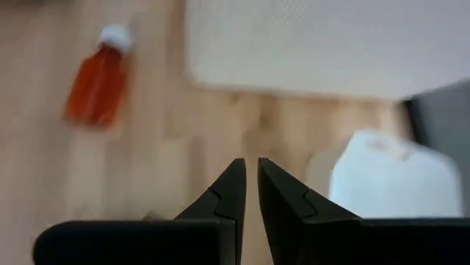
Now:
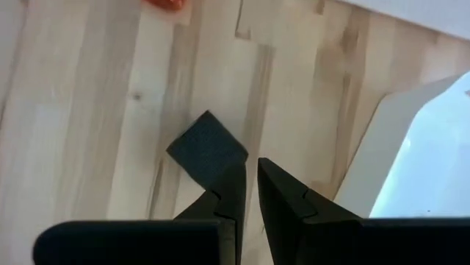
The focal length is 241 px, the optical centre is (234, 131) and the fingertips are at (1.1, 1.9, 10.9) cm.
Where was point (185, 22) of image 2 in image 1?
[117, 136]
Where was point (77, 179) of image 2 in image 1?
out of view
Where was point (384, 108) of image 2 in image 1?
[312, 168]
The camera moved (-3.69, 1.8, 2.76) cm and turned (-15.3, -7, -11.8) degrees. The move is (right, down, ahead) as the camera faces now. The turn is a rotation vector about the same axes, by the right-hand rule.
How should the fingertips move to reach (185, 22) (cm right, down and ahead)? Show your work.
In image 1: (117, 136)
Lens distortion: small
With the camera's turn undone = (117, 136) rotated by (15.3, 7, 11.8) degrees = (155, 51)
Disparity in x = 155 - 185 = -30 px
Pixels from centre = 155 - 234 = -79 px
Depth = (focal length × move right - pixels from centre × move ahead) / disparity = (241 × (-3.69) - (-79) × 2.76) / (-30) = (-889.29 - (-218.04)) / (-30) = -671.25 / (-30) = 22.4 cm
Right of the camera = (x - centre x) × depth / focal length = (185 - 234) × 22.4 / 241 = -4.6 cm
Down from the camera = (y - centre y) × depth / focal length = (22 - 131) × 22.4 / 241 = -10.1 cm
Offset = (right, down, depth) - fingertips = (-4.6, -10.1, 22.4) - (1.1, 1.9, 10.9) = (-5.7, -12.0, 11.5) cm
Between the fingers? no
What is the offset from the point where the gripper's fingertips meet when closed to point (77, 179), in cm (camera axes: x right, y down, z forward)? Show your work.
In image 1: out of view, so can't triangulate
Estimated depth ≈ 21.9 cm
Right of the camera ≈ -14.4 cm
Down from the camera ≈ 4.5 cm
Offset = (right, down, depth) - fingertips = (-14.4, 4.5, 21.9) - (1.1, 1.9, 10.9) = (-15.5, 2.6, 11.0) cm
Between the fingers? no
